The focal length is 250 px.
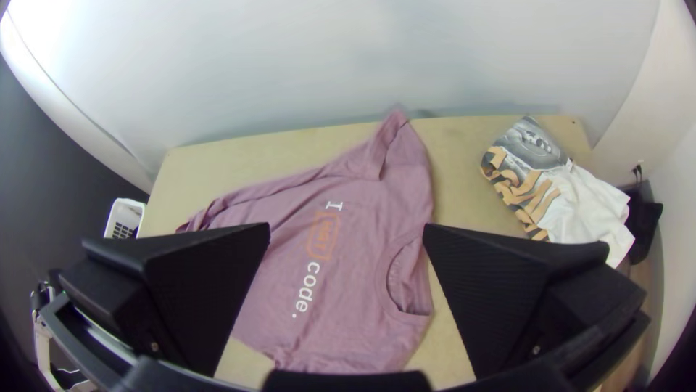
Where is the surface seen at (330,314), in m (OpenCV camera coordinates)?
(-0.029, 0.232, 0.340)

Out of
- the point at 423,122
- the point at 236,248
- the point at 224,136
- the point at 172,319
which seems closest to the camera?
the point at 172,319

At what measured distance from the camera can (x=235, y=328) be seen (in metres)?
0.361

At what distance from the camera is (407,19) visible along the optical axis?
1.146 feet

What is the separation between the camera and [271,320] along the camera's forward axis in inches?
14.02

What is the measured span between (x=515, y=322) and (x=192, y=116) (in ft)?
2.472

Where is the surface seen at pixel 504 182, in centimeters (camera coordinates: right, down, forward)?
(24.8, 2.5, 34.0)

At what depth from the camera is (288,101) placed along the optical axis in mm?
534

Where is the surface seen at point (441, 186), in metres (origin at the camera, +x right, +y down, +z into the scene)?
(0.156, 0.034, 0.396)

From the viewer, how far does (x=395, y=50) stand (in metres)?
0.405

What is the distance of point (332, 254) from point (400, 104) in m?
0.330

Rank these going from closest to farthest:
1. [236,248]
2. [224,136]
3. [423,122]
[236,248] → [423,122] → [224,136]

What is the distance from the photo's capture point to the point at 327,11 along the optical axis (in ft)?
1.152

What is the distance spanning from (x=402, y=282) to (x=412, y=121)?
0.302 meters

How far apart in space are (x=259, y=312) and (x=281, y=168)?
0.295m

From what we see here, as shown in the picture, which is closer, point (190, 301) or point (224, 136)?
point (190, 301)

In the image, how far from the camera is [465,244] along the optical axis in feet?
0.241

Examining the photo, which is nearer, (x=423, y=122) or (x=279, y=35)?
(x=279, y=35)

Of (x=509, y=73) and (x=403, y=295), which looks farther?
(x=509, y=73)

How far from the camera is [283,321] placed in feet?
1.151

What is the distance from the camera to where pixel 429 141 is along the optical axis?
1.463 ft

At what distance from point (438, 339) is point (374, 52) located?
48.0cm

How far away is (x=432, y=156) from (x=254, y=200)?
0.364 metres
